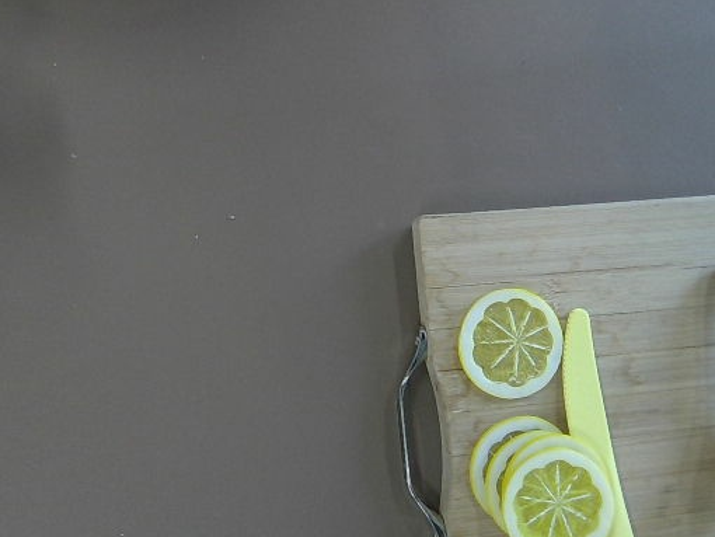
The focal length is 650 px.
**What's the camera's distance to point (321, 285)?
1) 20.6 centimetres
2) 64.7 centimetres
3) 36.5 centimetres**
3

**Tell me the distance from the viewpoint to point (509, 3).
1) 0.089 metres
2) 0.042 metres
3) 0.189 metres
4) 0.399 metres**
4

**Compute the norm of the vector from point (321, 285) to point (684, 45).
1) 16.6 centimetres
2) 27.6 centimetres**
2

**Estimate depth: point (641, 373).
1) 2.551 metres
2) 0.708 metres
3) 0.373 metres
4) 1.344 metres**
3

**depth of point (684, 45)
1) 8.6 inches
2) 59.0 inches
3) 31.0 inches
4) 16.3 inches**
4

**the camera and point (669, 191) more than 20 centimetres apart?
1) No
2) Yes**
2

